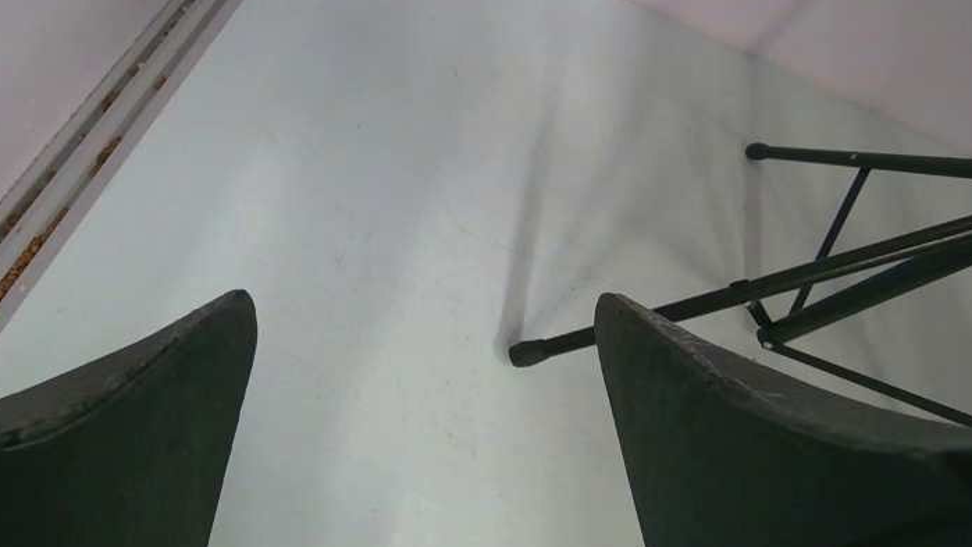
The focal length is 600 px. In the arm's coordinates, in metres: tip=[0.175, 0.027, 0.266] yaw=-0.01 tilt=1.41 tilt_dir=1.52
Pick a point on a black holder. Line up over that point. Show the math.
Black holder: pixel (942, 249)
Spot straight below the gripper: (314, 467)
Gap right in the image ~ 0.321 m
Gap up in the image ~ 0.097 m
Image right, in the arm's axes = (cos(yaw), sin(yaw)) = (cos(-0.01), sin(-0.01)) = (1.000, -0.010)
Image up, in the arm's axes = (-sin(yaw), cos(yaw)) = (0.010, 1.000)
Move = gap right * image right + gap up * image up = 0.321 * (1.000, -0.010) + 0.097 * (0.010, 1.000) = (0.322, 0.094) m
Target = tip + move = (0.175, 0.027) + (0.322, 0.094) = (0.497, 0.121) m
Distance to move = sqrt(0.322**2 + 0.094**2) = 0.335 m
Lined up before the move (within 0.02 m)? 0.335 >= 0.02, so no
